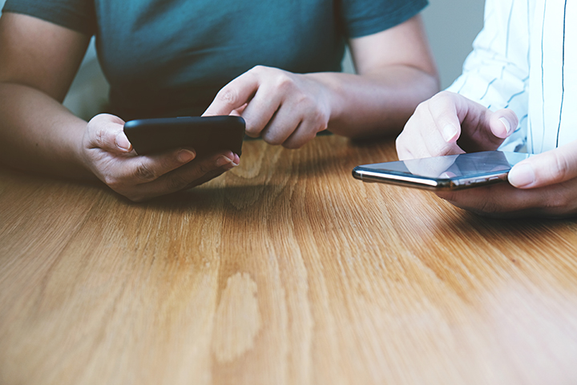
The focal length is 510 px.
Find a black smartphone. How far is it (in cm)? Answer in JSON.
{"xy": [444, 170], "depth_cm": 39.4}
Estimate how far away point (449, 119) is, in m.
0.462
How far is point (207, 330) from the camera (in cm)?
32.4
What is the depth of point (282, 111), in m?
0.563
